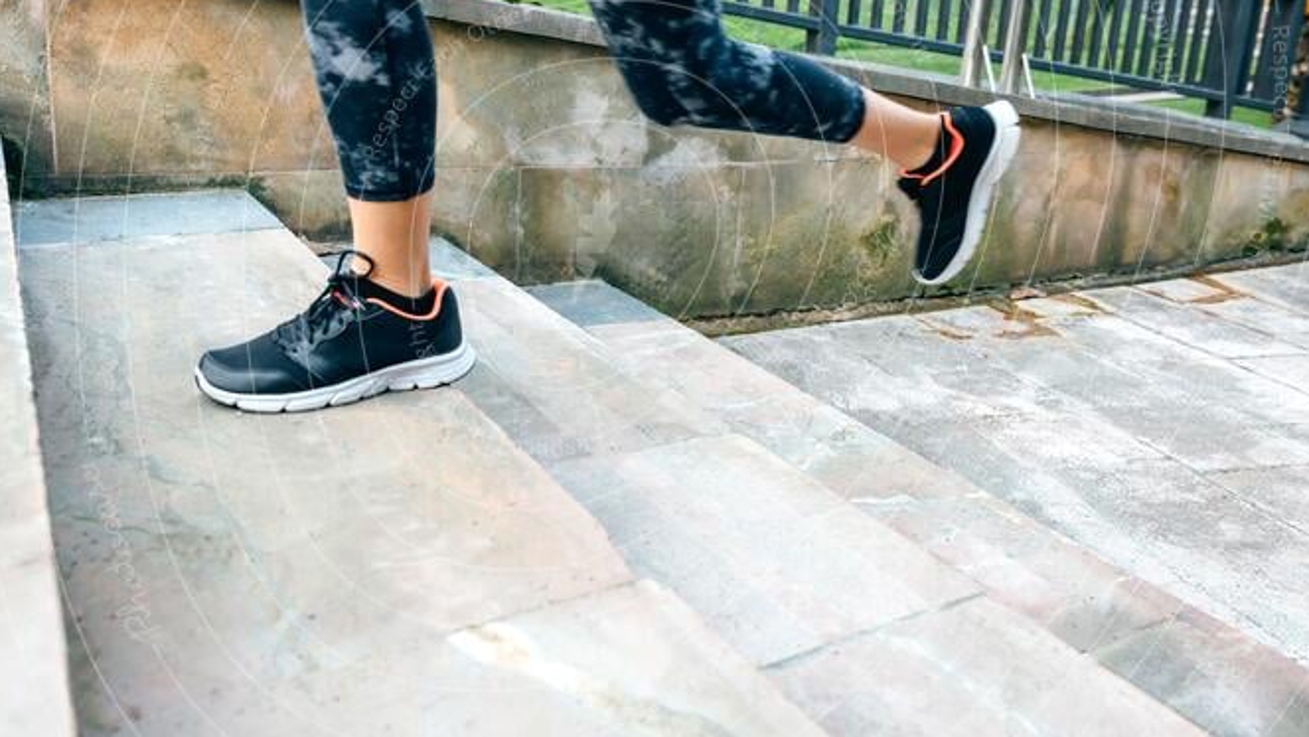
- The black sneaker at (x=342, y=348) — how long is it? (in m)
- ~0.255m
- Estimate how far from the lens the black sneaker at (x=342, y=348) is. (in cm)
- ~135.0cm
